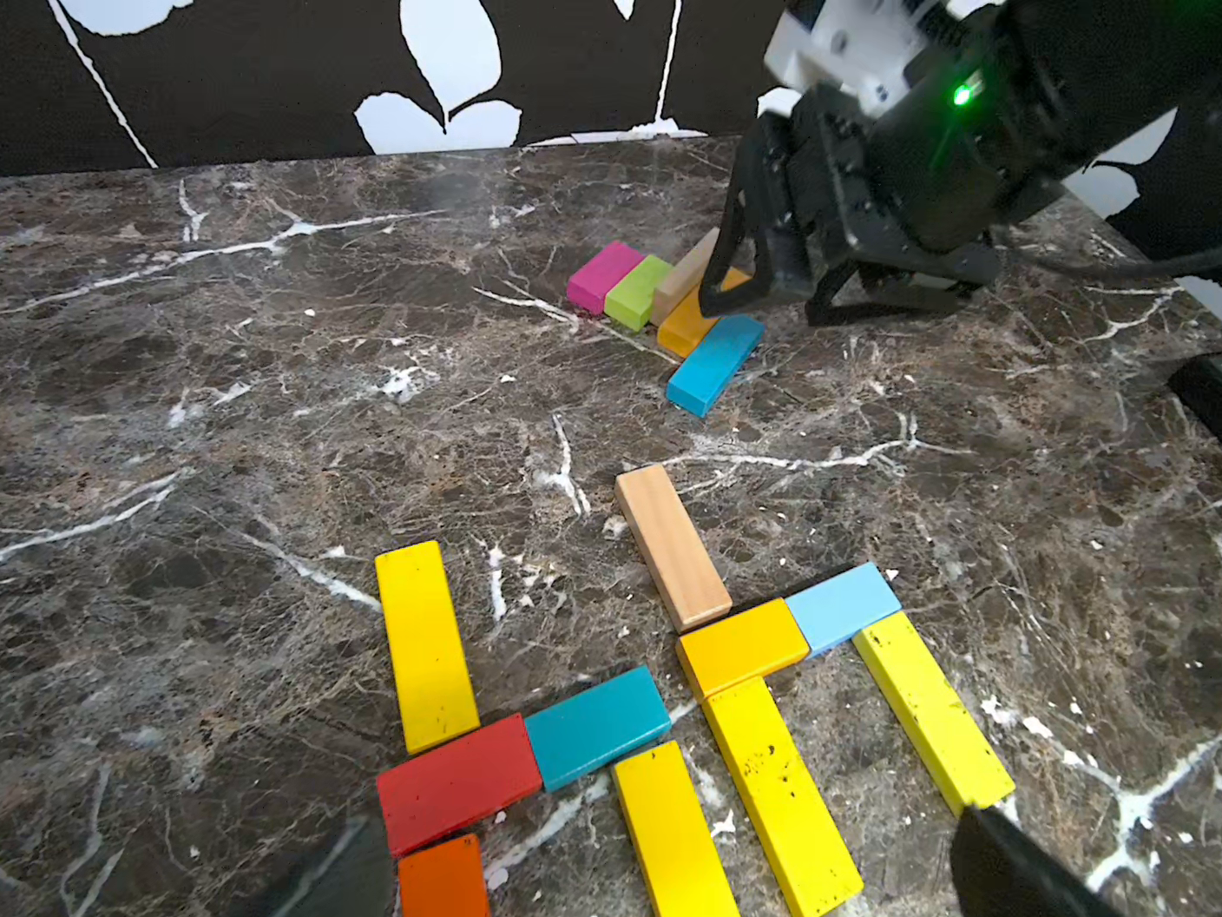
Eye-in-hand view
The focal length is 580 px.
Tell me which of the red block at <457, 781> and the orange-yellow block at <741, 646> is more distant from the lens.
A. the orange-yellow block
B. the red block
A.
Say which is more distant from the camera: the light blue block at <842, 603> or the teal block at <594, 725>.
A. the light blue block
B. the teal block
A.
How long is it, the teal block at <594, 725>?
A. 0.6 inches
B. 1.2 inches
C. 2.3 inches
D. 4.4 inches
C.
how long the yellow block at <423, 646> is?
A. 2.0 inches
B. 3.5 inches
B.
